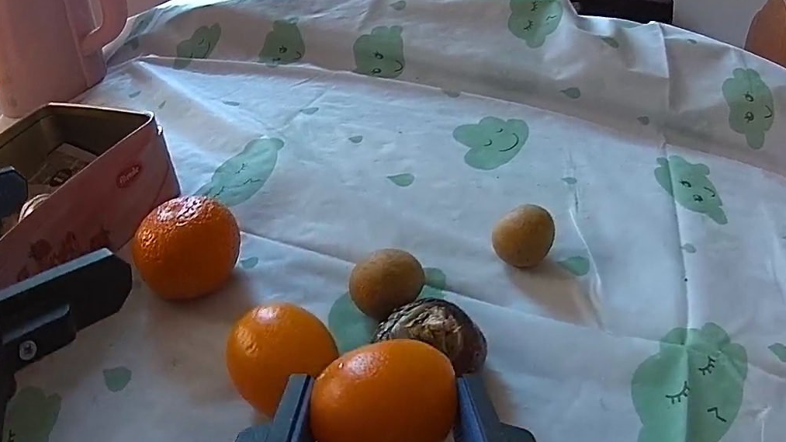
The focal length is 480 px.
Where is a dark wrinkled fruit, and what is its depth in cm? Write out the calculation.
Pixel: (438, 323)
Edge pixels: (391, 313), (486, 351)
Apparent size = √((486 − 391)² + (351 − 313)²) = 102 px
True size ≈ 3.3 cm
Depth = focal length × true size / apparent size = 480 × 3.3 / 102 = 15.5 cm
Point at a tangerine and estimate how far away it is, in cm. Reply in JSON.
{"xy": [188, 242], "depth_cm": 17.5}
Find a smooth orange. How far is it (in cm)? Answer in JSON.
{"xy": [382, 403], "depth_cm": 10.2}
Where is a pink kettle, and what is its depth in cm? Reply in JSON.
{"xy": [46, 39], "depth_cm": 35.2}
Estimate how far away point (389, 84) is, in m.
0.334
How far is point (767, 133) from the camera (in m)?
0.246
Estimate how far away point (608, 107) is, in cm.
28.8
